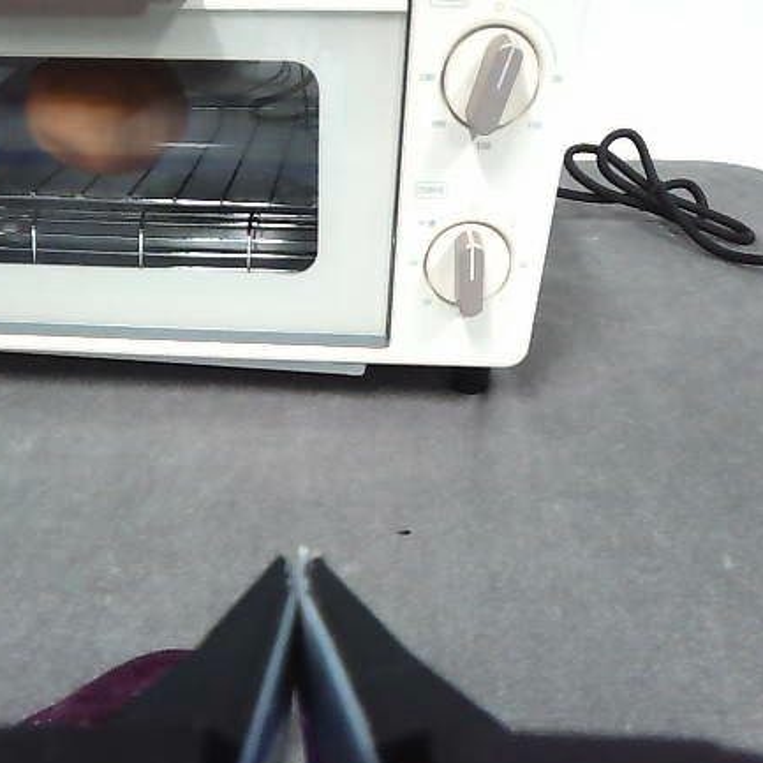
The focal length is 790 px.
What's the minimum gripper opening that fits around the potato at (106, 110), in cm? approximately 4.4 cm
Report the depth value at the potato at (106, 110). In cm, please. approximately 32.7 cm
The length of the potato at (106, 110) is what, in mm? approximately 65 mm
